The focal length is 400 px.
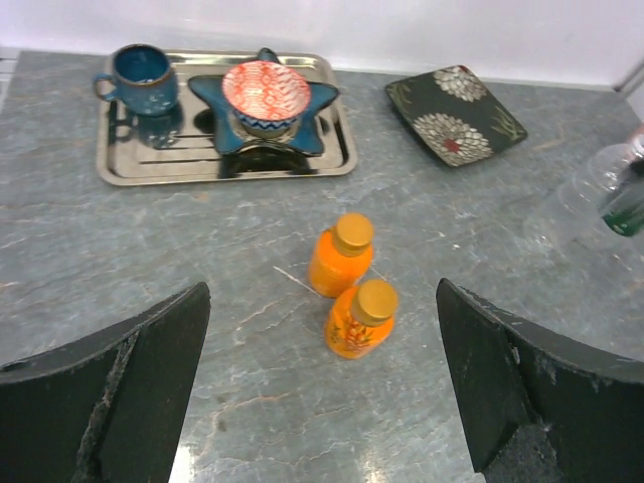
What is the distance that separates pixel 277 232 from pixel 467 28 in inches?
19.87

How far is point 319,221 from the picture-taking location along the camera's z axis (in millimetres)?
528

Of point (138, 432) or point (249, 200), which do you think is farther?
point (249, 200)

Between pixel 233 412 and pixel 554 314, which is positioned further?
pixel 554 314

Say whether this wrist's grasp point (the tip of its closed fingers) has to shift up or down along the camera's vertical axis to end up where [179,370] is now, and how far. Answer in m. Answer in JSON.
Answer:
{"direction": "down", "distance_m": 0.020}

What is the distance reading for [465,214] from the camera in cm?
58.1

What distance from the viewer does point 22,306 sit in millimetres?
412

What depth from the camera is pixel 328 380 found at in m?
0.433

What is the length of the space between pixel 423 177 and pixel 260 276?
0.294 metres

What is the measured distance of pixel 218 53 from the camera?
2.099 feet

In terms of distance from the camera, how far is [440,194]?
1.938 feet

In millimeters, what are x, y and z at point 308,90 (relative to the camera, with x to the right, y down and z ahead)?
(-27, -214, 550)

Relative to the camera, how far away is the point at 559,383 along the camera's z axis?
0.237 ft

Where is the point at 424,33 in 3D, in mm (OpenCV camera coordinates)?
(167, -363, 678)

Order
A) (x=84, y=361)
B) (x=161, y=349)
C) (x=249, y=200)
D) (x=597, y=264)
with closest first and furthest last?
(x=84, y=361) < (x=161, y=349) < (x=249, y=200) < (x=597, y=264)

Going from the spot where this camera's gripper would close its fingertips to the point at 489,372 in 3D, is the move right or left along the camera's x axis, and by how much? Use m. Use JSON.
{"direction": "right", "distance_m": 0.044}

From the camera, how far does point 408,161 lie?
61.0 centimetres

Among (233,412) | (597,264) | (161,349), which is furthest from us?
(597,264)

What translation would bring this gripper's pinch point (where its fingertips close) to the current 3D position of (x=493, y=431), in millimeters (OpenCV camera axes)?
(44, 30, -48)

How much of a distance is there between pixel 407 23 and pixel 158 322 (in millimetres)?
698

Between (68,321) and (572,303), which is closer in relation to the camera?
(68,321)

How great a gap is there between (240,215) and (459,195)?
0.325 m

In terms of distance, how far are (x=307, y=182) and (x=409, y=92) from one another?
262 millimetres

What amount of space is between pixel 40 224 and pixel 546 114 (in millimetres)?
830

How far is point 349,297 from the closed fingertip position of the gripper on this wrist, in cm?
24.2

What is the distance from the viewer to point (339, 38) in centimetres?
66.5

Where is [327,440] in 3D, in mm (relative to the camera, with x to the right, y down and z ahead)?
(0, 204, 404)
